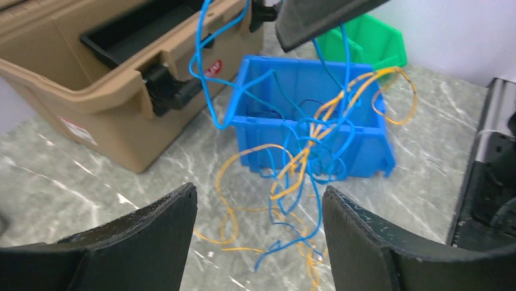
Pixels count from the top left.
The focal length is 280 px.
Decreasing the gripper's distance from the tan case @ <89, 98> requires a lateral move to the left.
To come in line with the gripper, the blue bin @ <306, 82> has to travel across the image to the left.
versus the tan case @ <89, 98>, the blue bin @ <306, 82> in camera depth: farther
